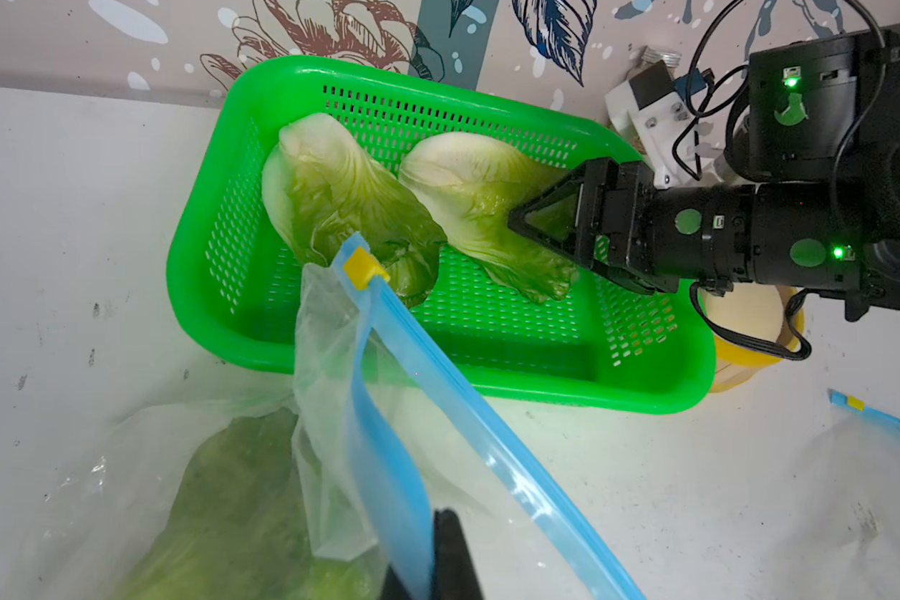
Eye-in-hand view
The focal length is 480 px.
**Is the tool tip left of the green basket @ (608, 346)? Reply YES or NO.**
YES.

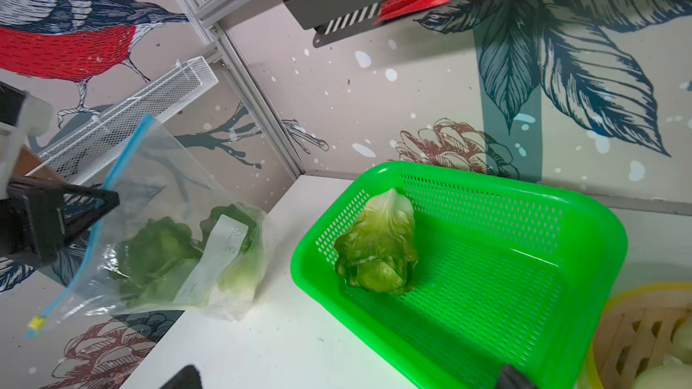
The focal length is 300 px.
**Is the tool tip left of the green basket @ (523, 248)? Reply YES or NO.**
YES.

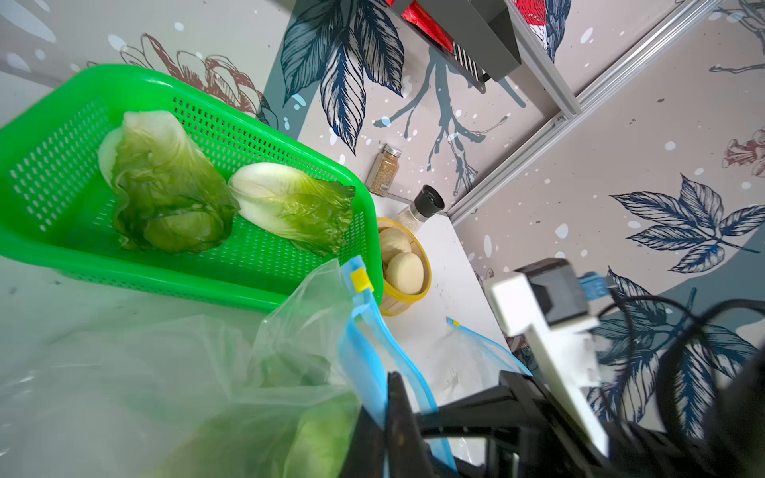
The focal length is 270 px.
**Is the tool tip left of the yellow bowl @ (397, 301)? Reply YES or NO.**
YES.

